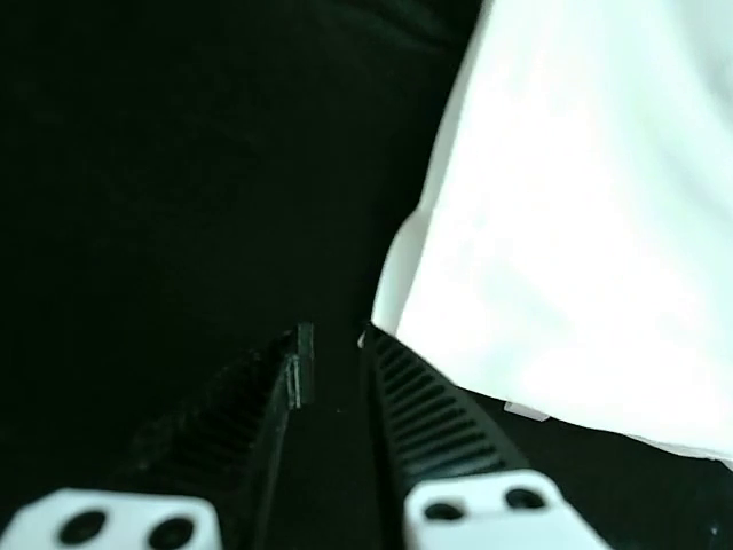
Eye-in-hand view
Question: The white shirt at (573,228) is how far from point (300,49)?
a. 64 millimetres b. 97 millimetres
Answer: b

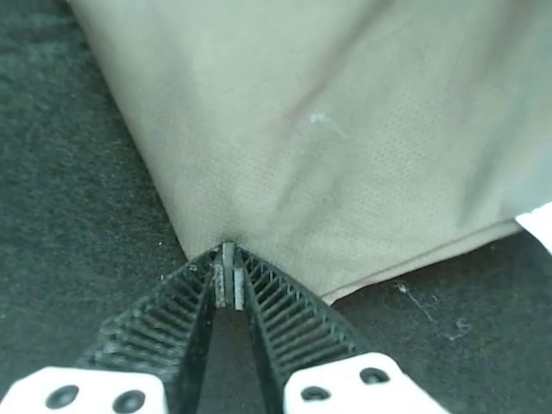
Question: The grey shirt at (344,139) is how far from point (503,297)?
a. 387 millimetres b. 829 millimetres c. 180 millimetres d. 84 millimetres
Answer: d

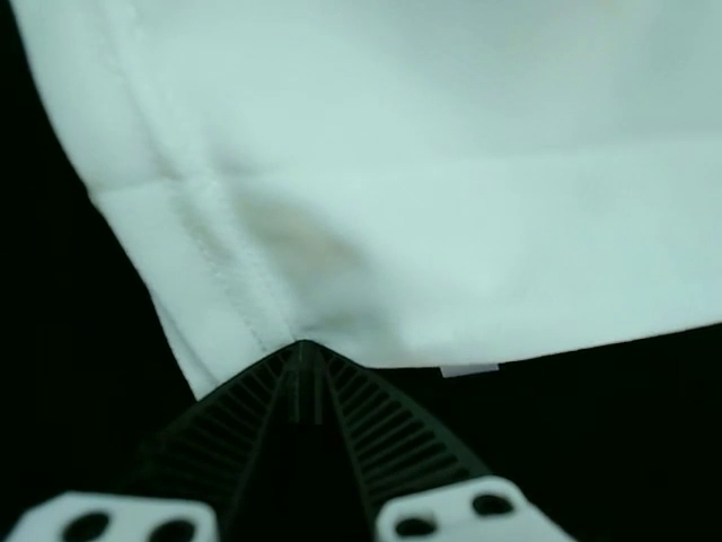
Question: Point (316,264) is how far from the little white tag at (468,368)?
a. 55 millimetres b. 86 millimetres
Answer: a

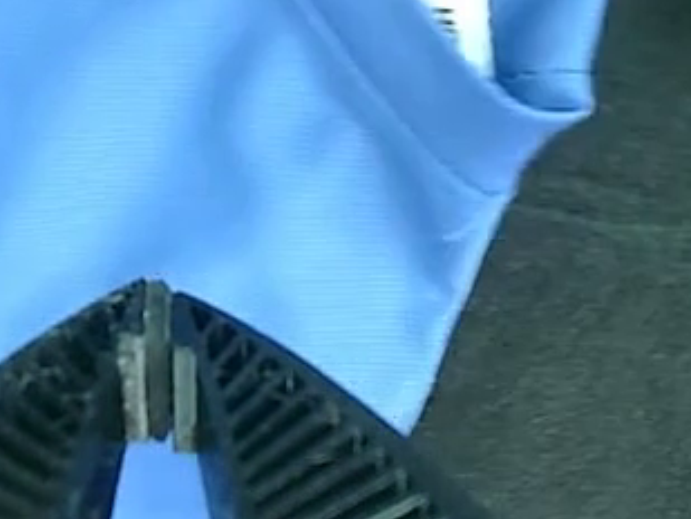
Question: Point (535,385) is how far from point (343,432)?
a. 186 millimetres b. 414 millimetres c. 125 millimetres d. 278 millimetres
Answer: c

